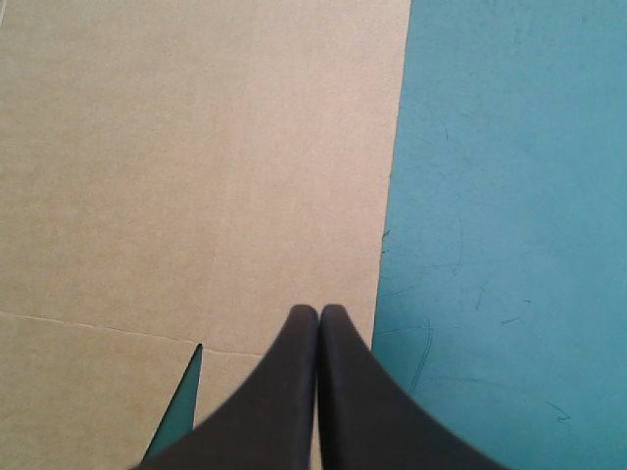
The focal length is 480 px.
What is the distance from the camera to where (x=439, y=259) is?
0.939 feet

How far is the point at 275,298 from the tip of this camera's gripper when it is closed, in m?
0.171

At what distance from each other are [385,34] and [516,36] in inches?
3.18

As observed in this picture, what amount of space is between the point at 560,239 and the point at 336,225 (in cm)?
12.9

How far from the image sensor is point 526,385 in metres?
0.270

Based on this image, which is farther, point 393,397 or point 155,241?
point 155,241

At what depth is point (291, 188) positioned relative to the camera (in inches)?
11.85

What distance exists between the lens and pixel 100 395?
0.289m

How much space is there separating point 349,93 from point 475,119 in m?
0.080

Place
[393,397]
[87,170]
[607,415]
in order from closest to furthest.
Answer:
[393,397] < [607,415] < [87,170]

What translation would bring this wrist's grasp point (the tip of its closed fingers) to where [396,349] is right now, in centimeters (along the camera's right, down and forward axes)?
(4.7, 4.7, 15.8)

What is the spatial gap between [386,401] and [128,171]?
0.902 feet

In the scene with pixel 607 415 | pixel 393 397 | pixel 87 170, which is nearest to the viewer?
pixel 393 397

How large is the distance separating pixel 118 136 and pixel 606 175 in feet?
0.990

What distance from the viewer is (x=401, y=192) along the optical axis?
0.967ft

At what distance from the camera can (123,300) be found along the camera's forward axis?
0.299 meters

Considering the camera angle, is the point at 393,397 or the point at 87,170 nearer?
the point at 393,397

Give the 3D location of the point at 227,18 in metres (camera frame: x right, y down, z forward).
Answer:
(-0.056, -0.130, 0.326)

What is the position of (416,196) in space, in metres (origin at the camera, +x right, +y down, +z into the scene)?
(0.063, -0.010, 0.294)

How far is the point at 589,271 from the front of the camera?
0.907 ft

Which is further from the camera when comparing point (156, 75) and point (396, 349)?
point (156, 75)

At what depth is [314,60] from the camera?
0.315 m

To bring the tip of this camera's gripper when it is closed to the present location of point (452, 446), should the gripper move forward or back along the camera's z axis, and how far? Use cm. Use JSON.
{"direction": "back", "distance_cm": 5.7}

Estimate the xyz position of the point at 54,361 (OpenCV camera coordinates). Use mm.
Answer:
(-156, 90, 295)

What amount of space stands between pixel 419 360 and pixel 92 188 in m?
0.229

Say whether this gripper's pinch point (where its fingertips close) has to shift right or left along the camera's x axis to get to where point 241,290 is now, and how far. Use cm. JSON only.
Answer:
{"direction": "left", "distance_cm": 4.4}

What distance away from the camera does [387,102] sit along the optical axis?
12.00 inches
